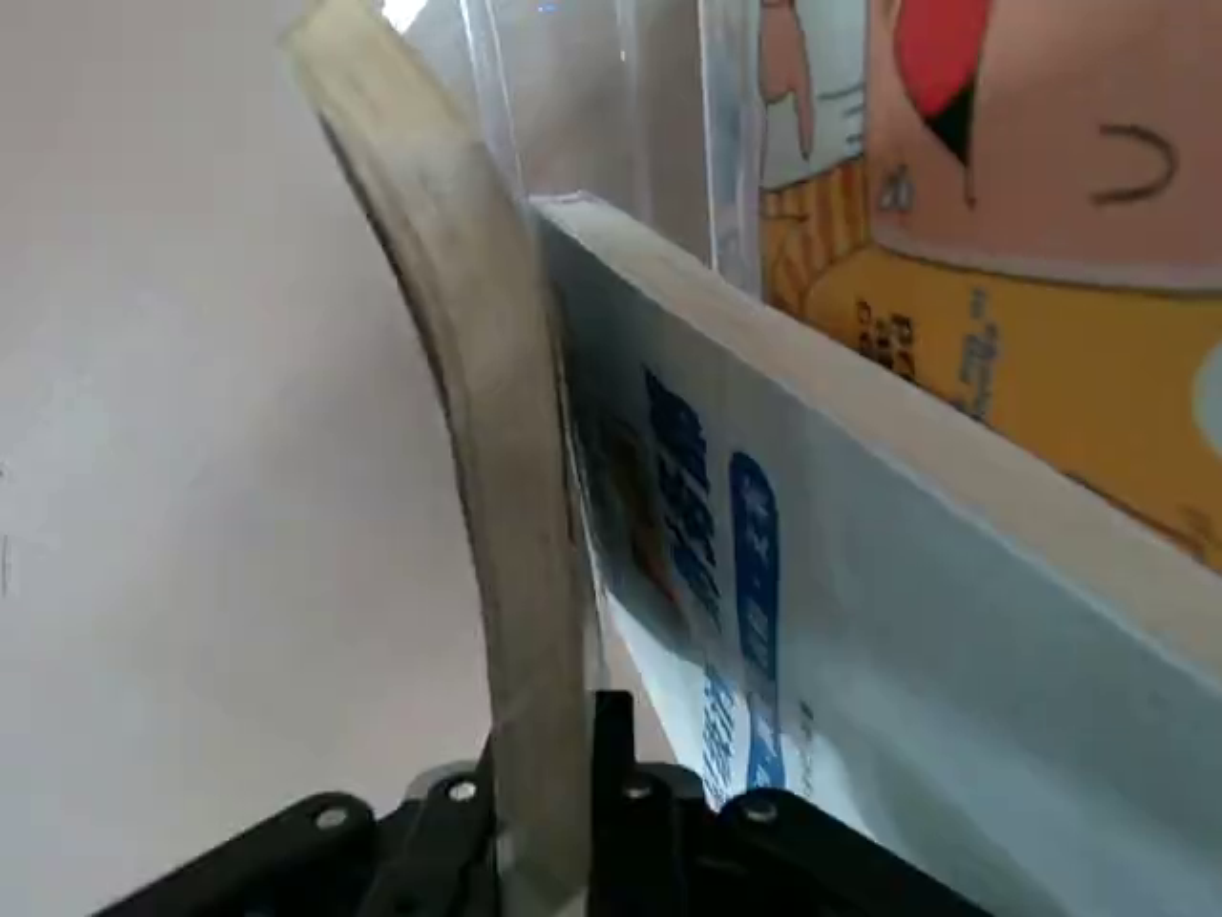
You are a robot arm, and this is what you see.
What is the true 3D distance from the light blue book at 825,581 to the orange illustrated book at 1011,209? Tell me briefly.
My estimate is 2.5 inches.
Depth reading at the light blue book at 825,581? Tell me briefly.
4.8 inches from the camera.
